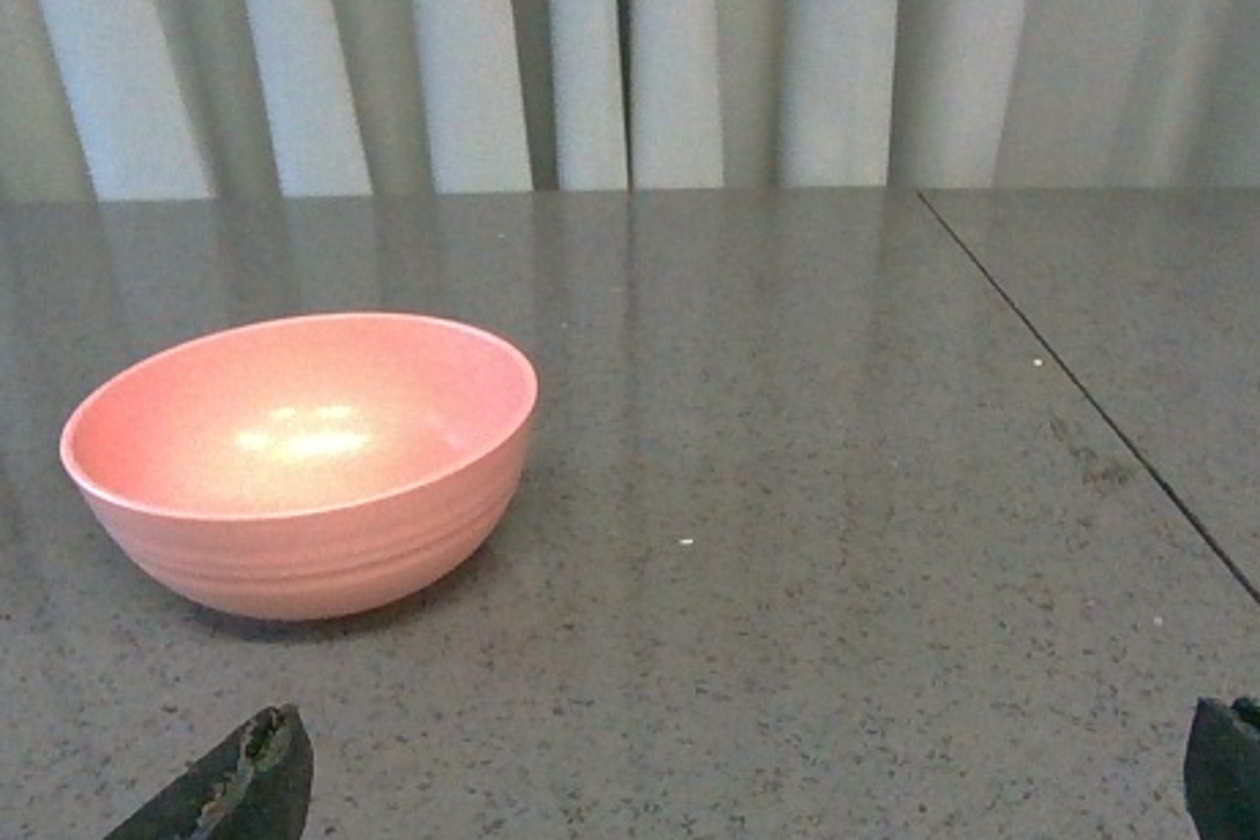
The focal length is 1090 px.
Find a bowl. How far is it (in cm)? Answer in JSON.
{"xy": [295, 465], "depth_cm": 38.6}
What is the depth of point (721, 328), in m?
0.518
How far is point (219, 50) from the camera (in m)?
0.704
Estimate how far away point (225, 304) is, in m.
0.559
